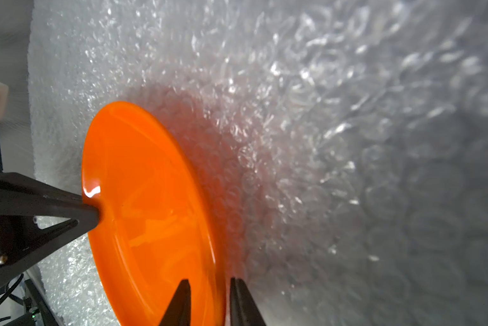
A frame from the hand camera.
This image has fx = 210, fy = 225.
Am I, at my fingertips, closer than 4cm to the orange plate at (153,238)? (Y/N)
N
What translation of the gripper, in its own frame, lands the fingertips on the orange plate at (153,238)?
4.9cm left, 2.5cm down and 5.3cm forward
